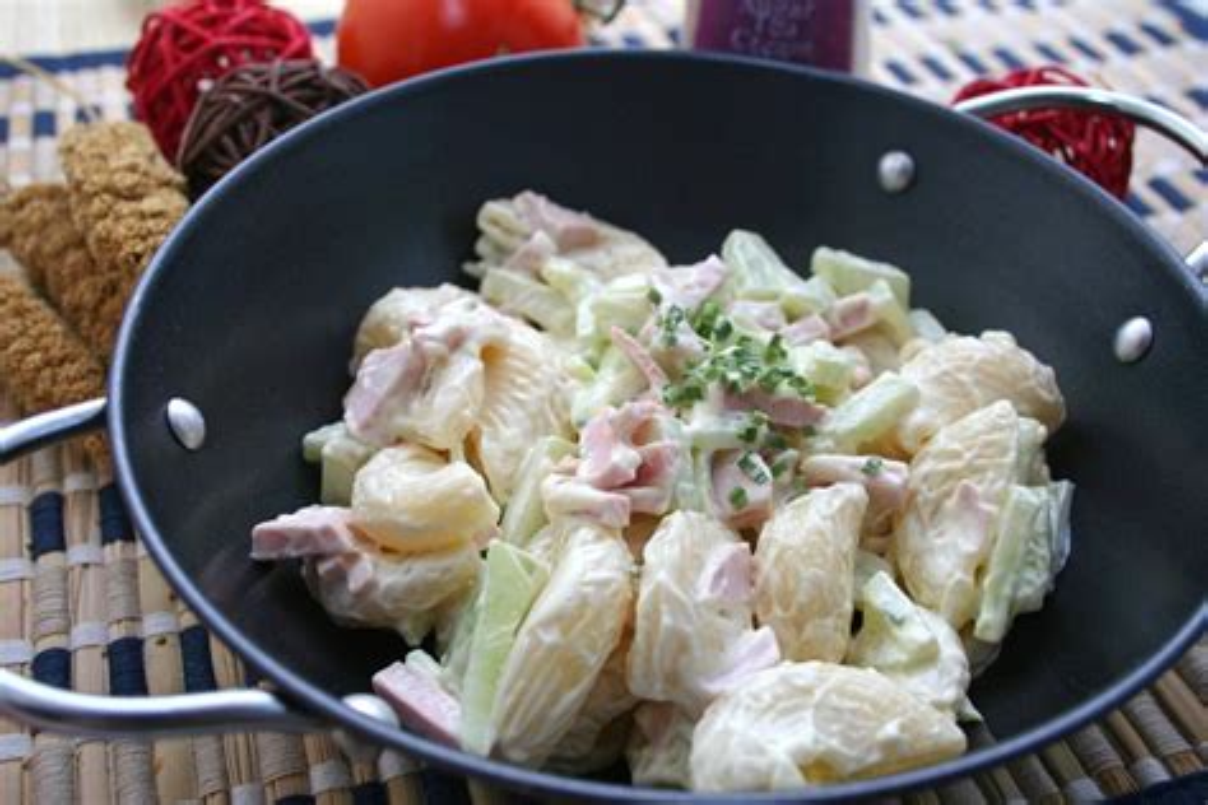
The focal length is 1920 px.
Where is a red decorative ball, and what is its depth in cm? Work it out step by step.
Location: (1066, 128)
Edge pixels: (977, 80), (1130, 169)
Size in pixels = √((1130 - 977)² + (169 - 80)²) = 177 px
Actual size ≈ 4.1 cm
Distance = focal length × actual size / size in pixels = 1920 × 4.1 / 177 = 44.5 cm
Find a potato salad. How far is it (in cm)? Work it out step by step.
Location: (681, 505)
Edge pixels: (268, 520), (1064, 543)
Size in pixels = √((1064 - 268)² + (543 - 520)²) = 796 px
Actual size ≈ 14.7 cm
Distance = focal length × actual size / size in pixels = 1920 × 14.7 / 796 = 35.5 cm
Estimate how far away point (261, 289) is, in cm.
38.0
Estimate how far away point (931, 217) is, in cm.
41.8
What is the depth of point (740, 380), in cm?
36.5
